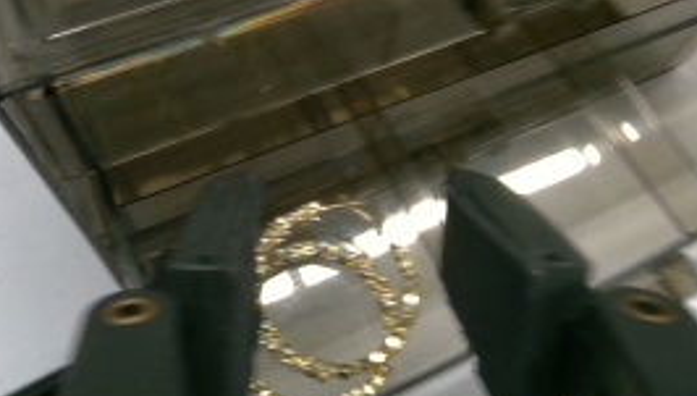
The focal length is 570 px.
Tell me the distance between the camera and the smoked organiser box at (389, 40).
Approx. 13.3 cm

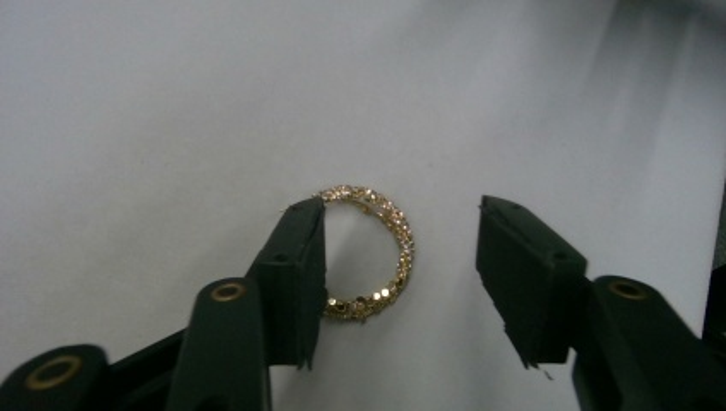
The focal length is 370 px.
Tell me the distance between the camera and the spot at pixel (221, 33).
Approx. 17.2 cm

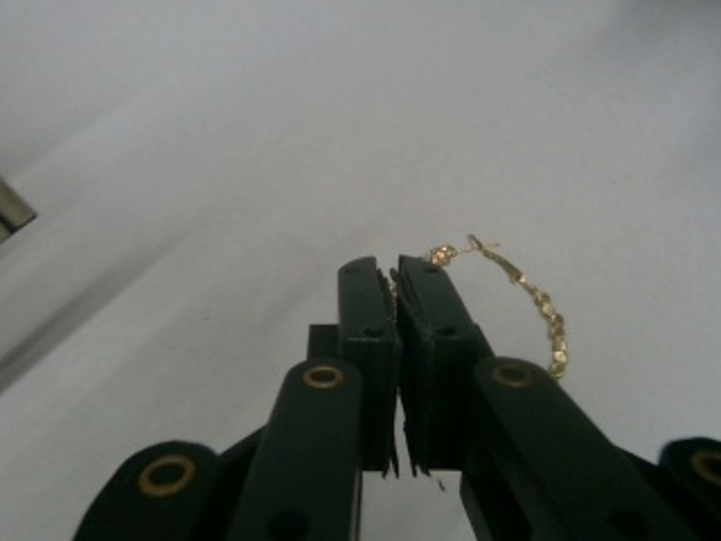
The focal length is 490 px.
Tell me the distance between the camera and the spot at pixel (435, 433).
Approx. 7.5 cm

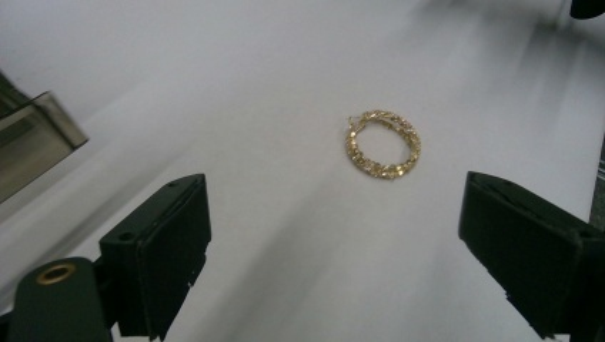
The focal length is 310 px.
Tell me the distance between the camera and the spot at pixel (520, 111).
Approx. 21.7 cm

